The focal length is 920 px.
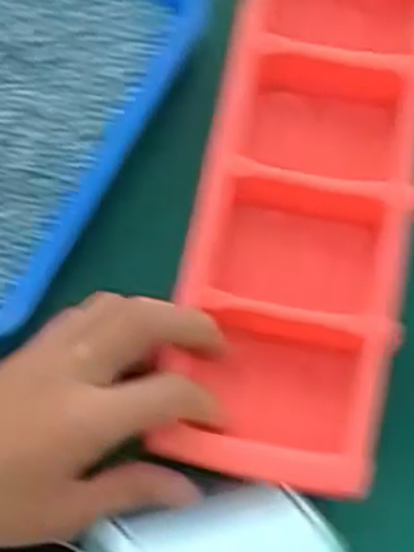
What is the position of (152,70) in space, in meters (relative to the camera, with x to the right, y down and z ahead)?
(-0.028, -0.102, 0.463)

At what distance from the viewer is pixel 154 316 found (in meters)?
0.388

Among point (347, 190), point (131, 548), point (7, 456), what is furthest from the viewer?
point (347, 190)

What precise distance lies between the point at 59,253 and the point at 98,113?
0.237ft

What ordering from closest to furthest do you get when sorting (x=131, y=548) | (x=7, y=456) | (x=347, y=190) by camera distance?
(x=131, y=548), (x=7, y=456), (x=347, y=190)

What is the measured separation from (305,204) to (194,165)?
0.055 metres

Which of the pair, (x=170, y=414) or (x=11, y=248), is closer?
(x=170, y=414)

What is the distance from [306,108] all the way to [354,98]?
23 millimetres

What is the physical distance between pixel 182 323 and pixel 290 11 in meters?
0.207

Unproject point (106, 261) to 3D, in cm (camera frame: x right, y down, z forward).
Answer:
(-4.8, -0.7, 43.2)

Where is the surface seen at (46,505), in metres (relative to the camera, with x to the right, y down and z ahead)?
(-0.068, 0.098, 0.381)

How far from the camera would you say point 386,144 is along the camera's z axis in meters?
0.482

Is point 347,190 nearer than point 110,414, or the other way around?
point 110,414

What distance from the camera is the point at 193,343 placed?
1.285ft

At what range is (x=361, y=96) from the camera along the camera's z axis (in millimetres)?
468

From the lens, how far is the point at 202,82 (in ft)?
1.494

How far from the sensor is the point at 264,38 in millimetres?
453

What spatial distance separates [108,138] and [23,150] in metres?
0.042

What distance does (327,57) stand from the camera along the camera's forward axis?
1.496 feet

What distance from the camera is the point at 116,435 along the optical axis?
0.377 metres

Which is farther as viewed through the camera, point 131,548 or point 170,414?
point 170,414

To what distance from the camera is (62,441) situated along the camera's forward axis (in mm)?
369
